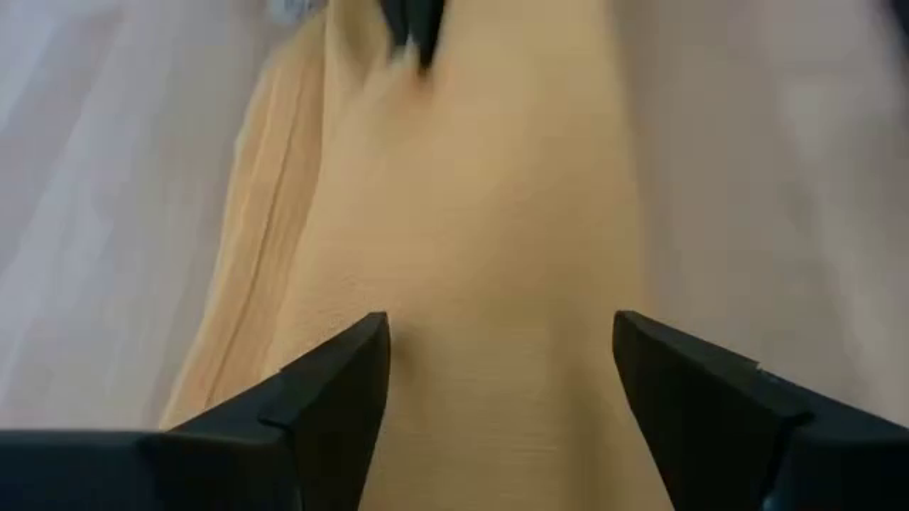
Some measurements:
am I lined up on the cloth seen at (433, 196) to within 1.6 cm No.
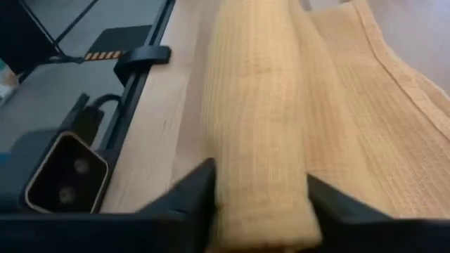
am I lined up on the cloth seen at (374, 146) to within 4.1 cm No.
